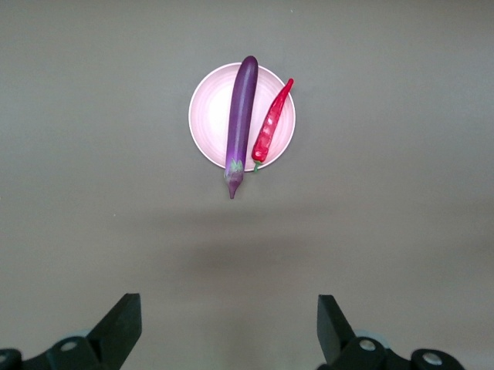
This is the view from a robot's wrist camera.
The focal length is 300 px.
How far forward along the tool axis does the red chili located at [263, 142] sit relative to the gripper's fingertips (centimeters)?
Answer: 40.7 centimeters.
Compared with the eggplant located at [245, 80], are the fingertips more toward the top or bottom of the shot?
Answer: Bottom.
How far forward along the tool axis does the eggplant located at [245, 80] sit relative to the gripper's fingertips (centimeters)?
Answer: 37.9 centimeters.
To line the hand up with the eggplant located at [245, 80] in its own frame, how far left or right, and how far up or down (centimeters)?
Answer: Right: 0.3 centimeters; up: 21.9 centimeters.
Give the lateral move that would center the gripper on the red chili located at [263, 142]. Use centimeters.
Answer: Right: 3.6 centimeters.
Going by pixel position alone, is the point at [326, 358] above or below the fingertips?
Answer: Below.
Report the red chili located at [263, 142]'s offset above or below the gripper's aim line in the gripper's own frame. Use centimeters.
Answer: Up: 11.2 centimeters.
